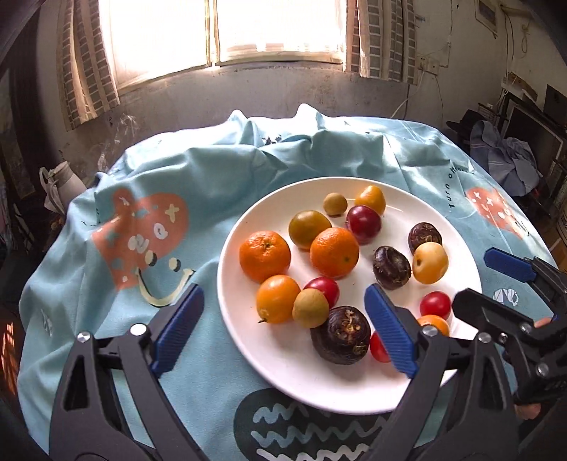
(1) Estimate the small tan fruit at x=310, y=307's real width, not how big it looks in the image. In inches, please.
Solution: about 1.0 in
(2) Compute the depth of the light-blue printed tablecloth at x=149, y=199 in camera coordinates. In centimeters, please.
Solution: about 20.9 cm
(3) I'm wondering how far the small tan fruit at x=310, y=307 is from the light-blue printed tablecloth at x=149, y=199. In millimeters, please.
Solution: about 201 mm
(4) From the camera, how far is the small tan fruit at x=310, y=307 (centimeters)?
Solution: about 13.5 cm
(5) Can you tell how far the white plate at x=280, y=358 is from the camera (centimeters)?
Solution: about 13.4 cm
